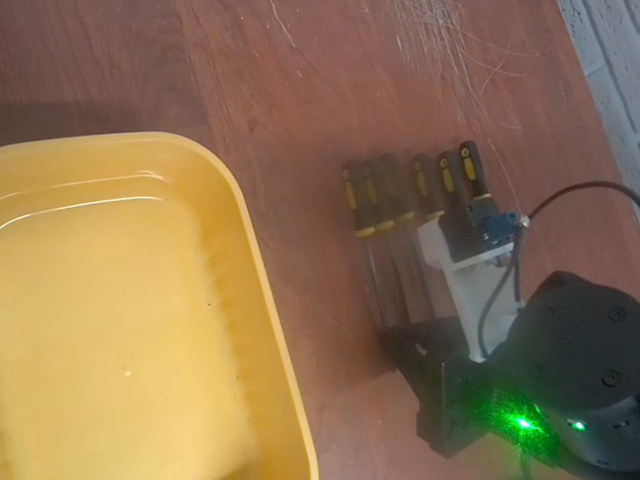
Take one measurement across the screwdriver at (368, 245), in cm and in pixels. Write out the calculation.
True size ≈ 14.4 cm
Opposite edges: (349, 160), (387, 325)
Apparent size = √((387 - 349)² + (325 - 160)²) = 169 px
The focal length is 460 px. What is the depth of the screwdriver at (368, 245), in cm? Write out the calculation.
Distance from the camera = focal length · true size / apparent size = 460 · 14.4 / 169 = 39.2 cm
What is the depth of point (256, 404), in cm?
31.7
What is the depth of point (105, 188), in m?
0.310
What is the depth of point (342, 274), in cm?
39.3
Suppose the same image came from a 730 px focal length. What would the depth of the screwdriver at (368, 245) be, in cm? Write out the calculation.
Distance from the camera = focal length · true size / apparent size = 730 · 14.4 / 169 = 62.2 cm
